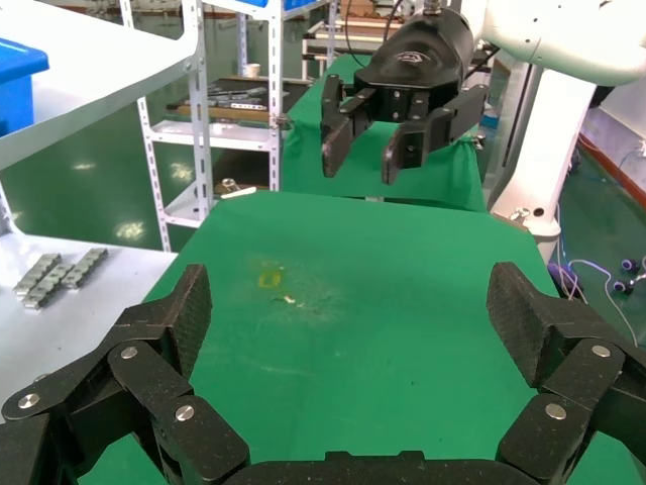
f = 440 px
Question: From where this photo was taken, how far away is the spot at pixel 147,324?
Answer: It's 0.118 m away.

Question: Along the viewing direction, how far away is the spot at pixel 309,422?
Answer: 0.458 m.

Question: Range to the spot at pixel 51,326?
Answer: 0.712 m or so.

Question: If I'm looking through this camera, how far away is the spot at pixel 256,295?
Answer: It's roughly 0.630 m from the lens.

